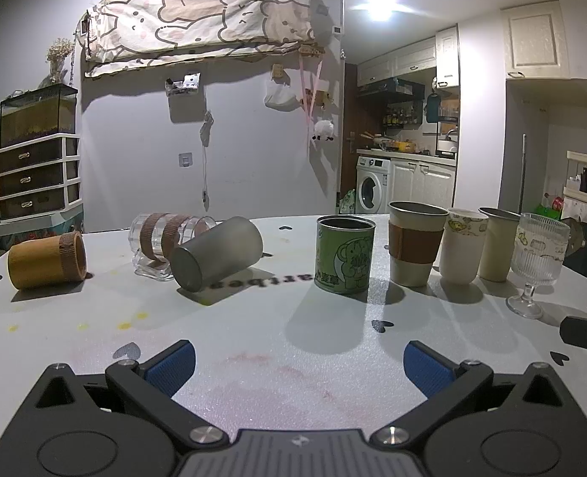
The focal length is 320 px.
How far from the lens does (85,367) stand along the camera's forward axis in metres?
0.219

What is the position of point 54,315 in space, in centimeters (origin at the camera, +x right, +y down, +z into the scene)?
(-29.0, 8.5, 29.3)

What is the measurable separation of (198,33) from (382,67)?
7.787ft

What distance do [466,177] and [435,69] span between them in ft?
3.396

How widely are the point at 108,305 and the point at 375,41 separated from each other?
2984mm

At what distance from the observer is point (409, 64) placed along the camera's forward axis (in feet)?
7.859

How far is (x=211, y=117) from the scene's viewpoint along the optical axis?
1.184m

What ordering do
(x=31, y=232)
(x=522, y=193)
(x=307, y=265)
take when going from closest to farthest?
(x=307, y=265) < (x=31, y=232) < (x=522, y=193)

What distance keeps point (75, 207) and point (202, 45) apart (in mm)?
804

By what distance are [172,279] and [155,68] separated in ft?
3.485

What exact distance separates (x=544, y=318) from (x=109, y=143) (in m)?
1.421

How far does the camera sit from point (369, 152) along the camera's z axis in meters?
3.128

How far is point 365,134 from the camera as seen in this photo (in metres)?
3.424

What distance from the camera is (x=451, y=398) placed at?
0.067 metres

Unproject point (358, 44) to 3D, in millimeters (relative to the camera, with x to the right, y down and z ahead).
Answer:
(602, -1886, 2581)

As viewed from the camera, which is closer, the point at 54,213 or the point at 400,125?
the point at 54,213

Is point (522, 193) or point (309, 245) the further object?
point (522, 193)

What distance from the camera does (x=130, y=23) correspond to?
938 mm

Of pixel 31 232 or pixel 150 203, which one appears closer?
pixel 31 232

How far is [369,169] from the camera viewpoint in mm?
3139

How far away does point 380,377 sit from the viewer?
9.10 inches

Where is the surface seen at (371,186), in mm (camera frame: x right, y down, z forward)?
(784, -533, 3099)

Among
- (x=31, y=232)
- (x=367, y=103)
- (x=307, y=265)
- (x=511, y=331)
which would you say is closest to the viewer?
(x=511, y=331)
